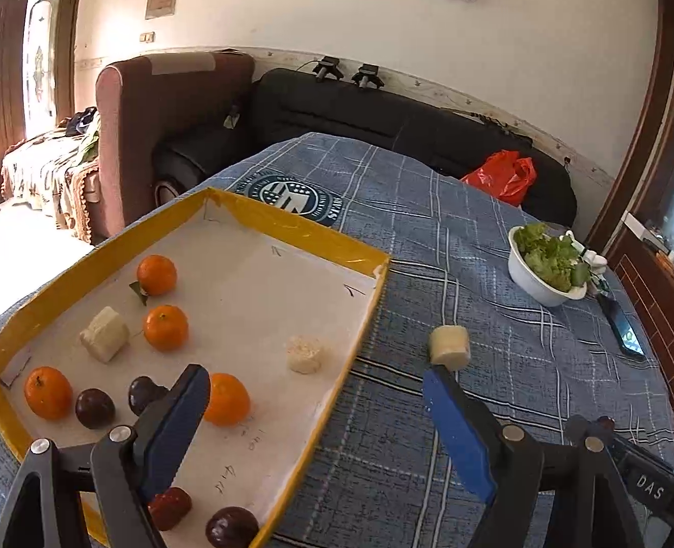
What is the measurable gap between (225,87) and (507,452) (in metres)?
1.787

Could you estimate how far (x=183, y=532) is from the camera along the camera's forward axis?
0.115 meters

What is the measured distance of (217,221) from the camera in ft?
1.130

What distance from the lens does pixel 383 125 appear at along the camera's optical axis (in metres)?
1.398

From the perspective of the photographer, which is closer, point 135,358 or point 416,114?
point 135,358

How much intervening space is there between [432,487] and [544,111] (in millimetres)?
1907

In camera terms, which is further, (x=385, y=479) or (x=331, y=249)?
(x=331, y=249)

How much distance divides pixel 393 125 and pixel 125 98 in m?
1.205

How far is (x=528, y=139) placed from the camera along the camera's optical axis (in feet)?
4.422

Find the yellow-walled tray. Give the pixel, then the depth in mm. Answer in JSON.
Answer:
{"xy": [354, 253], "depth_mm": 322}

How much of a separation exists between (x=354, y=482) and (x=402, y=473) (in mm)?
36

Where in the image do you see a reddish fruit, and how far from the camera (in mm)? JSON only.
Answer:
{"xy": [171, 508], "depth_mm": 115}

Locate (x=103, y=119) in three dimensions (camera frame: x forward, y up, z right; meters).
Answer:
(0.904, 0.652, -0.944)

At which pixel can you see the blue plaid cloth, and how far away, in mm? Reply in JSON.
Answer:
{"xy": [421, 449], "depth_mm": 201}

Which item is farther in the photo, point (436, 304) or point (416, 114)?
point (416, 114)

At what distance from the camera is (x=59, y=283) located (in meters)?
0.178

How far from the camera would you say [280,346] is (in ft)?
0.798

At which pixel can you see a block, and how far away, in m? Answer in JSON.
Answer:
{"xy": [105, 333], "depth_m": 0.175}

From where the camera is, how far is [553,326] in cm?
33.6

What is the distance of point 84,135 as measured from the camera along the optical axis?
1.408 m

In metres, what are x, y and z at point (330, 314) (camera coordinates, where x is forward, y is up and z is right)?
(0.286, -0.037, -0.005)
